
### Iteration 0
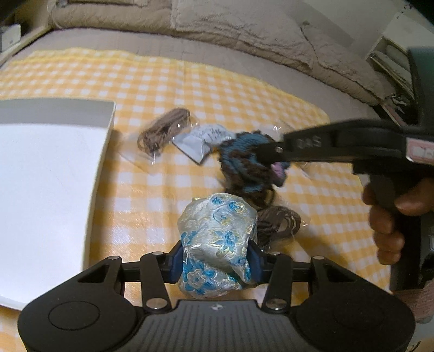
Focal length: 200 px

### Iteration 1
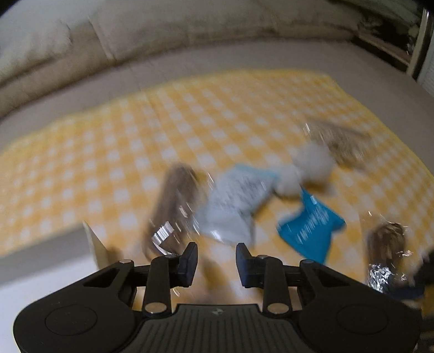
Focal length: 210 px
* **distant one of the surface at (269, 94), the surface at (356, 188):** The surface at (269, 94).
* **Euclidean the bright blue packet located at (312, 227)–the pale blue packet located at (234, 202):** 8.2 cm.
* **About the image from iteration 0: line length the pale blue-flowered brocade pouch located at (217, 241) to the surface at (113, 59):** 50.5 cm.
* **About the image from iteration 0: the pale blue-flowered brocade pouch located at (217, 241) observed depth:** 12.1 cm.
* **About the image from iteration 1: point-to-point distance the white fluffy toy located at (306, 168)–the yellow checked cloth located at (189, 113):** 21.2 cm.
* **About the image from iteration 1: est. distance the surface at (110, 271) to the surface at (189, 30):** 75.2 cm.
